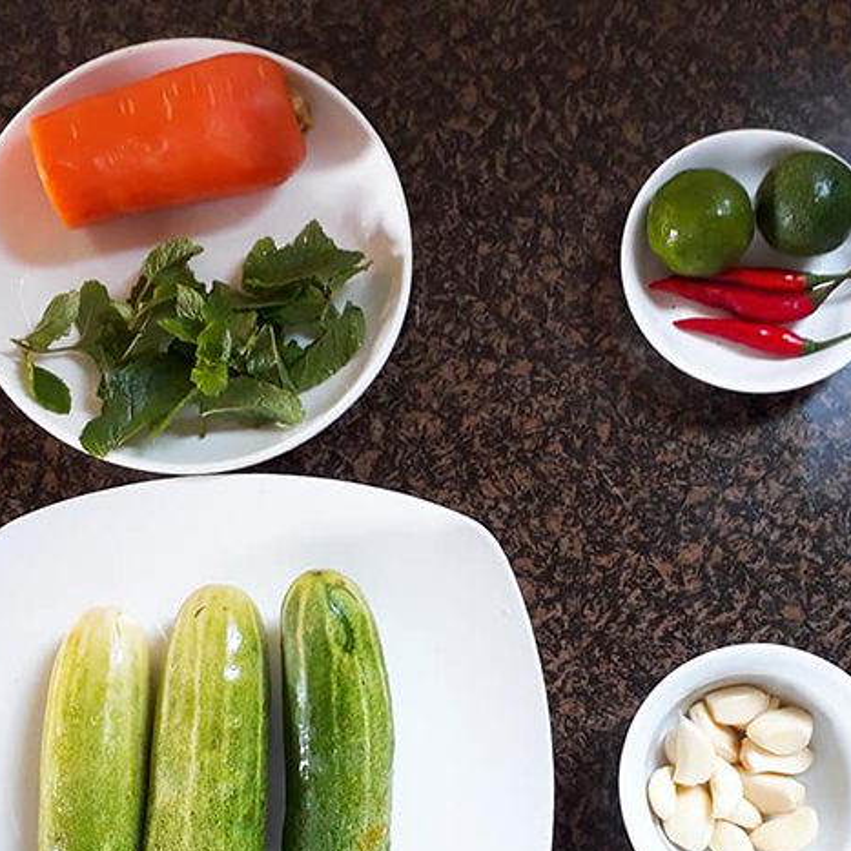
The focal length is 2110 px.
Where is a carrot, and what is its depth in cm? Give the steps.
Location: (168, 141)
Endpoints: (41, 170), (296, 112)
Size in the image = √((296 - 41)² + (170 - 112)²) = 262 px
Actual size ≈ 10.3 cm
Depth = focal length × actual size / size in the image = 2110 × 10.3 / 262 = 83.0 cm
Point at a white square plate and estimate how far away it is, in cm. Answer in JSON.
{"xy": [436, 782], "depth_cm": 83.1}
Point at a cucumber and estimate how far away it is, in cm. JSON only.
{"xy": [332, 817], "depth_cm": 79.3}
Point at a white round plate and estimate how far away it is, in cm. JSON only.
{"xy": [226, 232], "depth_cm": 85.5}
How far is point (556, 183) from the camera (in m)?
0.868
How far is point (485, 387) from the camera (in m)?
0.862
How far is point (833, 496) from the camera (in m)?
0.862
